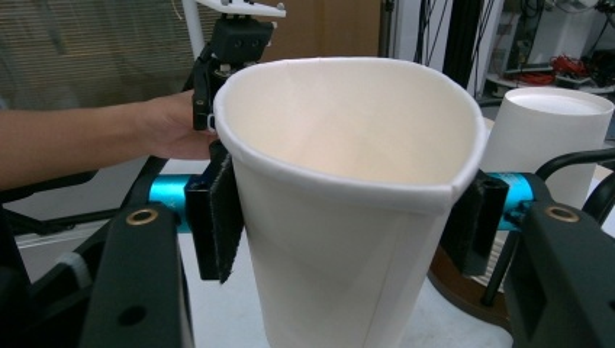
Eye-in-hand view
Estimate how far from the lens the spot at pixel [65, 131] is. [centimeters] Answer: Roughly 30.3 cm.
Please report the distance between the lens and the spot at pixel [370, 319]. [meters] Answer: Roughly 0.079 m.
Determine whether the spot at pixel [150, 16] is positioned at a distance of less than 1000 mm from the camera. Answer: No.
